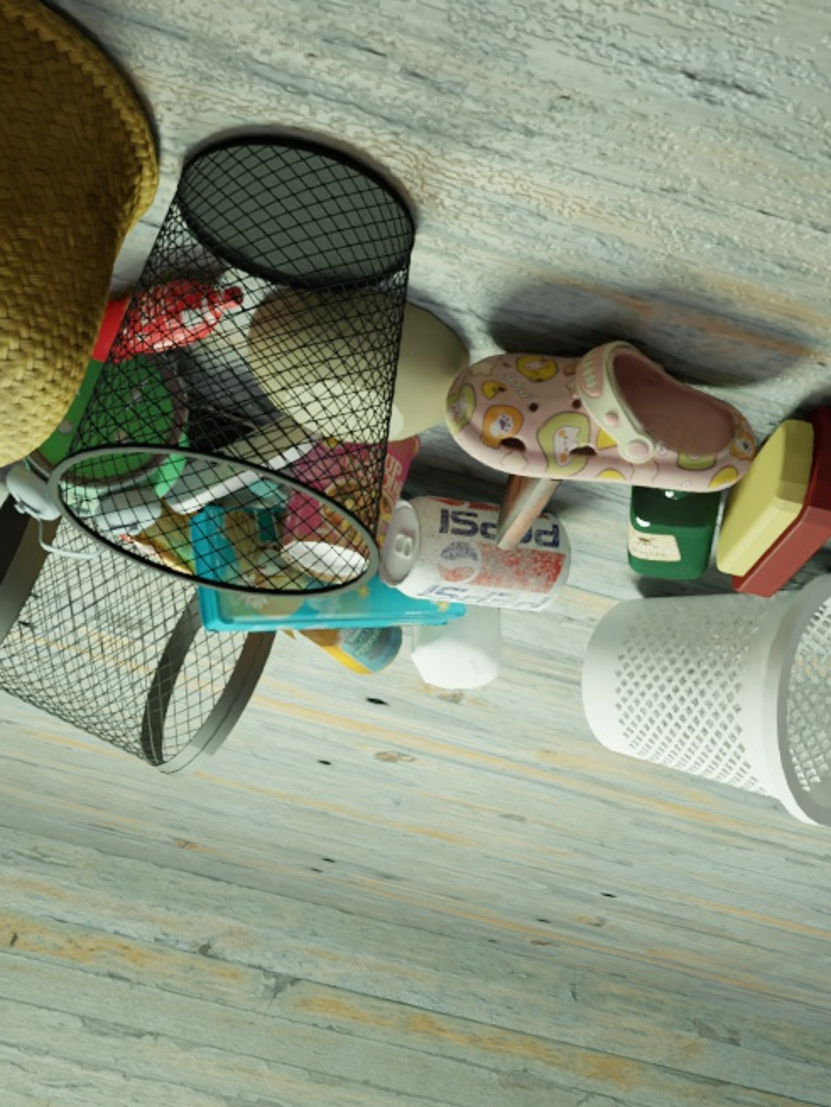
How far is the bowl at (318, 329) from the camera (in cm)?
104.0
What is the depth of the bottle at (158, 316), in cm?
102.6
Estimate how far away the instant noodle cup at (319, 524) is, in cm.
114.7
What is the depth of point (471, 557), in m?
1.15
